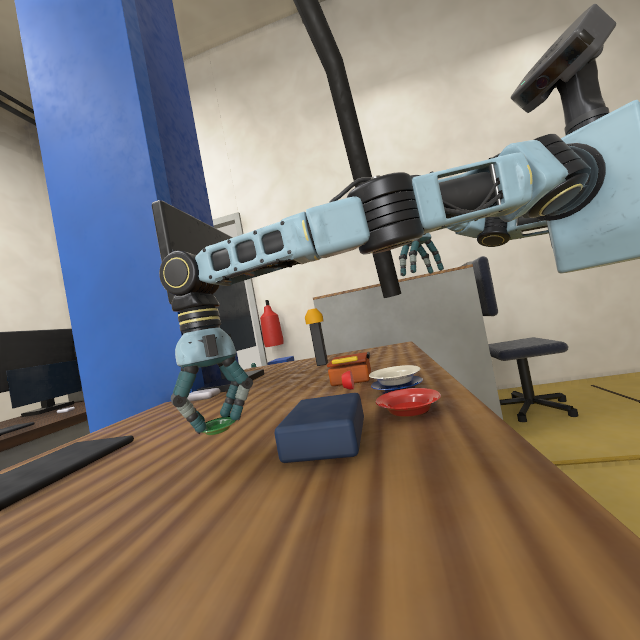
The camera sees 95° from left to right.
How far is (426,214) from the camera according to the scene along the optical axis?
382 mm

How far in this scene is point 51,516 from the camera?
367mm

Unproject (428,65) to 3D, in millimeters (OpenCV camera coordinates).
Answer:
(1197, -2807, 3198)

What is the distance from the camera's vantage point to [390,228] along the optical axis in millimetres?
368

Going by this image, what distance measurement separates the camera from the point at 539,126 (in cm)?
299.6

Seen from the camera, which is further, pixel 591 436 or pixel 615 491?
pixel 591 436

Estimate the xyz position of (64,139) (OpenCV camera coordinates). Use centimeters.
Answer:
(-99.9, -70.6, 113.4)

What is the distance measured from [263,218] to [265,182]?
0.444m

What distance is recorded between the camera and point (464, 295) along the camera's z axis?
2.098 meters

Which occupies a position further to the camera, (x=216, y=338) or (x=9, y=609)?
(x=216, y=338)

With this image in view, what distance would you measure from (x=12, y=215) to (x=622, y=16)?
723.2cm

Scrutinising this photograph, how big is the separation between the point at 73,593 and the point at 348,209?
45.4 cm

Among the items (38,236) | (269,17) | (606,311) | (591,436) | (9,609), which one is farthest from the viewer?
(38,236)

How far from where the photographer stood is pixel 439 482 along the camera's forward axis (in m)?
0.287

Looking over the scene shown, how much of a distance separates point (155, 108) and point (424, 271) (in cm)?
278.7

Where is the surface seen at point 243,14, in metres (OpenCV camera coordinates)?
(-0.896, -3.576, 3.395)

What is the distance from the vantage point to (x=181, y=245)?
101.1 cm

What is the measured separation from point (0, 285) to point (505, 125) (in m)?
6.103

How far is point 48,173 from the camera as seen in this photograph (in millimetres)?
1153

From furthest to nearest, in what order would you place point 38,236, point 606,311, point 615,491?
point 38,236 → point 606,311 → point 615,491

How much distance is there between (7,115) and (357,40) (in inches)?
187.60

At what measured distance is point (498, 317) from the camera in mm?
3112

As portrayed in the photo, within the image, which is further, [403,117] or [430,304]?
[403,117]
